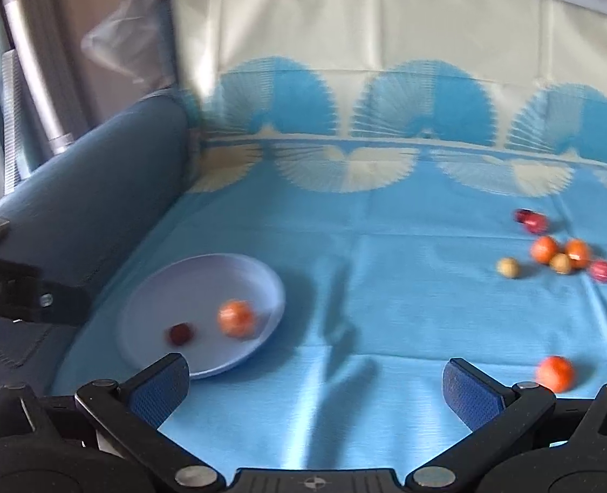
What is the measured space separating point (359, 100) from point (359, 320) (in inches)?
17.49

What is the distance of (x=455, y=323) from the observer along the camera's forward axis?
405 millimetres

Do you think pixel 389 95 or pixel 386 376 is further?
pixel 389 95

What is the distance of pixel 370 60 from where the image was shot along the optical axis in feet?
2.184

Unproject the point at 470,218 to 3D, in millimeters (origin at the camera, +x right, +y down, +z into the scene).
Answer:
(240, -43, 547)

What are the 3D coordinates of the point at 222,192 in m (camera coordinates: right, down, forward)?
(-0.144, -0.097, 0.704)

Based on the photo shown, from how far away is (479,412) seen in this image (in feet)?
0.323

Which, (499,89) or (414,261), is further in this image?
(499,89)

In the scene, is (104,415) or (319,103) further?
(319,103)

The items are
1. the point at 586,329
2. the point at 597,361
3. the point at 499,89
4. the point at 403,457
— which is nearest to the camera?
the point at 403,457

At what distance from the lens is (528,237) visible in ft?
1.622

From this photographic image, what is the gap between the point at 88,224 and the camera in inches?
19.82

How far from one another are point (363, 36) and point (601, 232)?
0.514 metres

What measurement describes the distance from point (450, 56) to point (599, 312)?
494mm

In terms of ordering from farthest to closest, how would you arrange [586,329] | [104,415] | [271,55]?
[271,55] > [586,329] > [104,415]

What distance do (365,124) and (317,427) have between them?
0.561 meters

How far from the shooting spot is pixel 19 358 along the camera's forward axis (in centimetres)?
35.1

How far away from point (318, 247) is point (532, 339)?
0.978 ft

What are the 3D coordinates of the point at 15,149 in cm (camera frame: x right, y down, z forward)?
(-64.4, -22.3, 71.6)

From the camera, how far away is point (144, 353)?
409 millimetres

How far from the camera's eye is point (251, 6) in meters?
0.662

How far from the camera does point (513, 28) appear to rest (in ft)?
1.876

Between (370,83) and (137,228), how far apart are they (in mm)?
472
